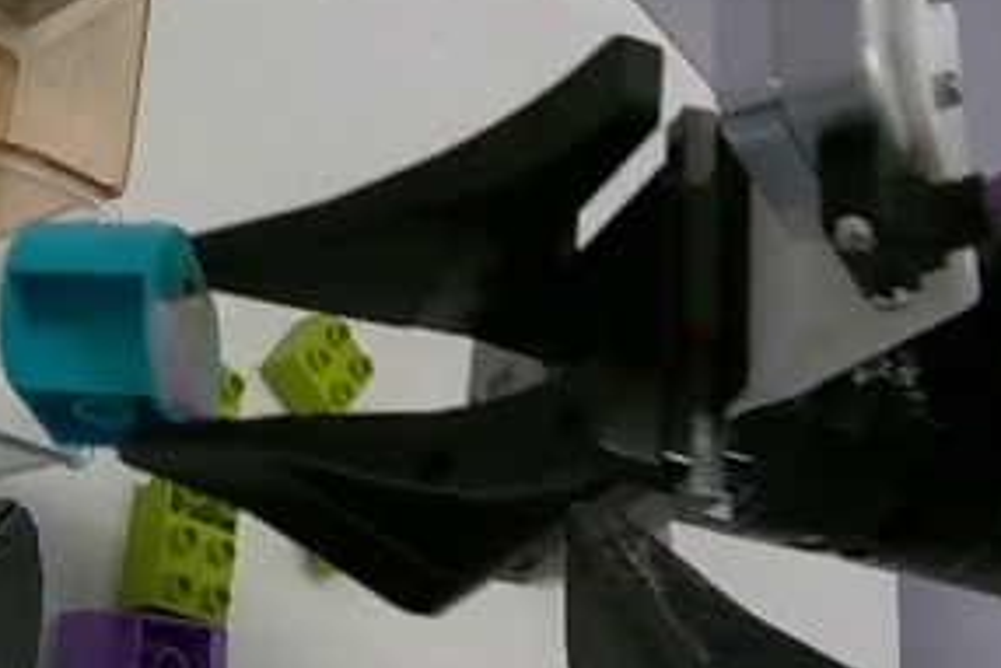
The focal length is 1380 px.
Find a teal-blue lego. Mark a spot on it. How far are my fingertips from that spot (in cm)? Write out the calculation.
Where the fingertips would meet: at (298, 535), depth ≈ 14.9 cm
Teal-blue lego: at (106, 306), depth ≈ 27.5 cm
Forward = object depth − fingertip depth = 27.5 − 14.9 = 12.6 cm
Right of the fingertips ≈ -4.3 cm
Down from the fingertips ≈ -3.2 cm
Distance = √(forward² + right² + down²) = √(12.6² + (-4.3)² + (-3.2)²) = 13.7 cm
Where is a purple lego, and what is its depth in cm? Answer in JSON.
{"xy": [120, 662], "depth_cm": 42.0}
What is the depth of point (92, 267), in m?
0.273
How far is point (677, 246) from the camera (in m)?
0.245
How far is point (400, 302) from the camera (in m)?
0.316
